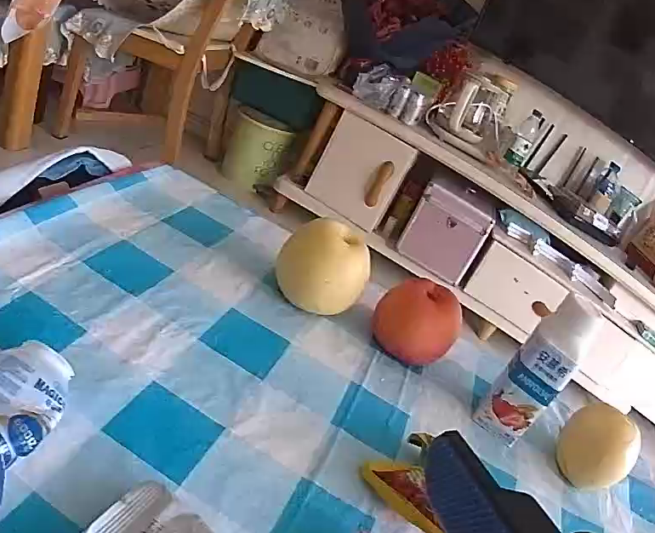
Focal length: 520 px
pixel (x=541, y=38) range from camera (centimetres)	146
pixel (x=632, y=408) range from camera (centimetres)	148
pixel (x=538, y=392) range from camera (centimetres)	41
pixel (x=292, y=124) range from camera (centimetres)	163
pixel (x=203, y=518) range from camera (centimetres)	25
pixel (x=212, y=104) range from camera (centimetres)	182
